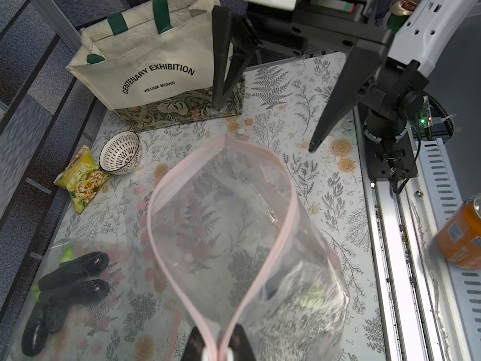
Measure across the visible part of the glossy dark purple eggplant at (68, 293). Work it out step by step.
True size ≈ 14.1 cm
Opposite edges: (39, 297), (109, 288)
Size in pixels = sqrt((109 - 39)^2 + (297 - 288)^2) = 71 px
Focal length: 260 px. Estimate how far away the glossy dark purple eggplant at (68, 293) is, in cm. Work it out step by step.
Distance from the camera = focal length * true size / size in pixels = 260 * 14.1 / 71 = 51.6 cm
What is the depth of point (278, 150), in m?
0.562
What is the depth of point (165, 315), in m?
0.480
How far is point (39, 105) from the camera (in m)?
0.694
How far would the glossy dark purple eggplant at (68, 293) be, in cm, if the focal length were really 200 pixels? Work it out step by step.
Distance from the camera = focal length * true size / size in pixels = 200 * 14.1 / 71 = 39.7 cm
